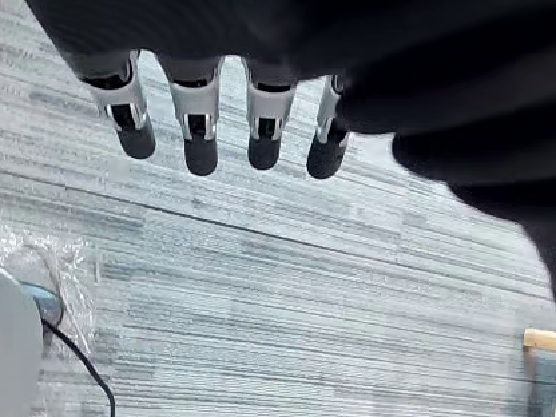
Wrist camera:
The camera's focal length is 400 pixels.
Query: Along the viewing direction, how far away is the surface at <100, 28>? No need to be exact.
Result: 8 centimetres
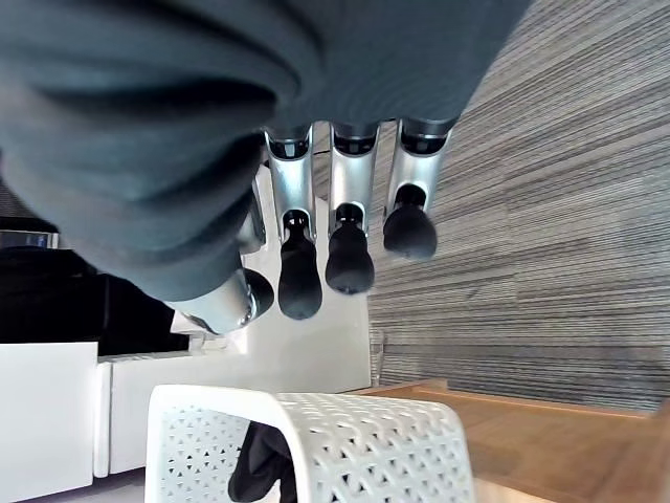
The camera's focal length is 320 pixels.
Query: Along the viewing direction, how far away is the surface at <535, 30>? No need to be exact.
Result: 55 centimetres
